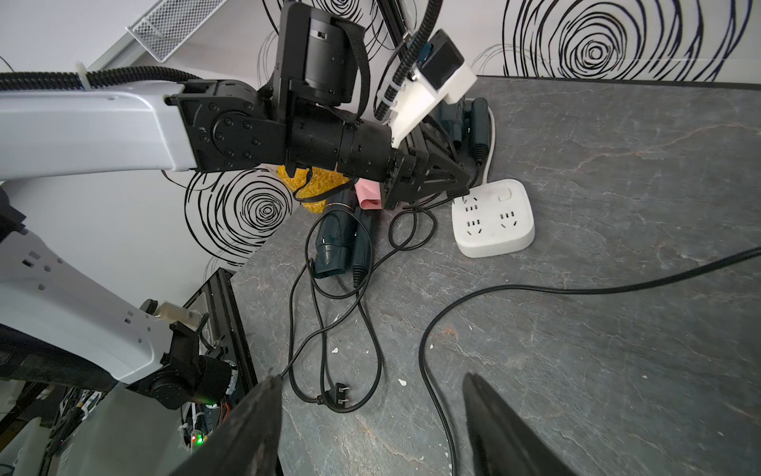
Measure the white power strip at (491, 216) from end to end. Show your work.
Actual size ~ 10.0 cm
Endpoints: (484, 184), (500, 254)
Size in pixels = sqrt((500 - 484)**2 + (254 - 184)**2) = 72 px
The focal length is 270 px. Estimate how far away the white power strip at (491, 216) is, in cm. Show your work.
Depth = focal length * actual size / size in pixels = 270 * 10.0 / 72 = 37.5 cm
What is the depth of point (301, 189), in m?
0.543
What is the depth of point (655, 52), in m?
0.382
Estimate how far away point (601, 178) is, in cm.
34.0
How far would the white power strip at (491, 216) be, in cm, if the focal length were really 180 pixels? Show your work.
Depth = focal length * actual size / size in pixels = 180 * 10.0 / 72 = 25.0 cm
